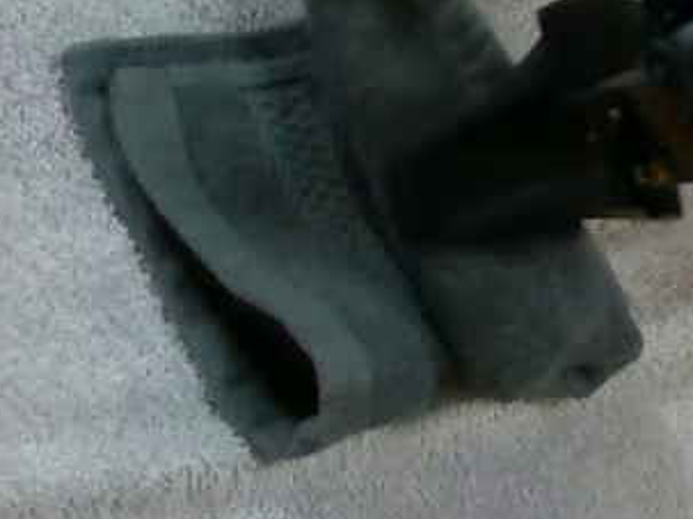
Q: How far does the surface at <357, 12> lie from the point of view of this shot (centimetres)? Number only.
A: 40.5
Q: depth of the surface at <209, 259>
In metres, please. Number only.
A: 0.405
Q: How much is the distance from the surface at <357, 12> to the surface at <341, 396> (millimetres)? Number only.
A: 109
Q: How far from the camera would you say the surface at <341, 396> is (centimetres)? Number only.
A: 39.5
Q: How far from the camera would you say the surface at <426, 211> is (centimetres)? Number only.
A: 39.5
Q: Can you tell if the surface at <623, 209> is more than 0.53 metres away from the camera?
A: No.
